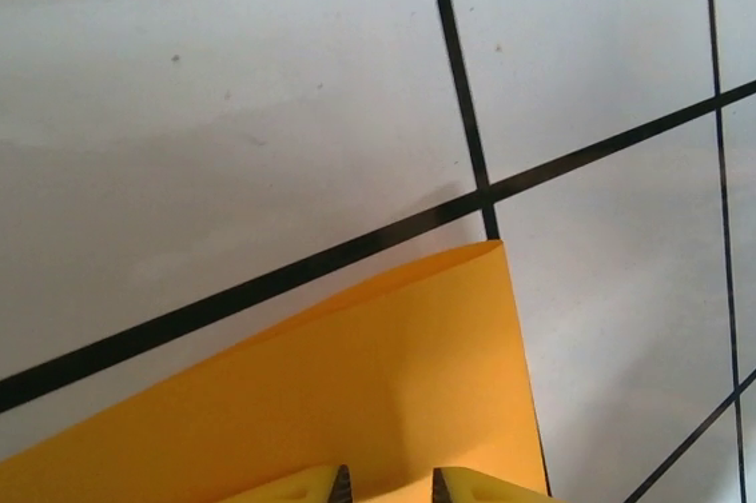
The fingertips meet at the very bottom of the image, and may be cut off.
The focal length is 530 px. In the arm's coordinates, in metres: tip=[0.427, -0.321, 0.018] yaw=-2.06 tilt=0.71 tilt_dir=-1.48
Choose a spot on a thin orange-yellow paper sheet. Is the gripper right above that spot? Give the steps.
Thin orange-yellow paper sheet: pixel (394, 380)
Going straight down, the gripper lands at: (381, 484)
Error right in the picture: about 0.002 m
Error up in the picture: about 0.019 m
Picture right, in the arm's axes = (cos(yaw), sin(yaw)) = (cos(-2.06), sin(-2.06)) = (-0.470, -0.883)
Picture up, in the arm's axes = (-sin(yaw), cos(yaw)) = (0.883, -0.470)
Move = error right * picture right + error up * picture up = 0.002 * (-0.470, -0.883) + 0.019 * (0.883, -0.470) = (0.016, -0.011) m
New position = tip + move = (0.427, -0.321) + (0.016, -0.011) = (0.443, -0.332) m
Length of the move = sqrt(0.016^2 + (-0.011)^2) = 0.019 m
Lined up (within 0.02 m)? 0.019 < 0.02, so yes
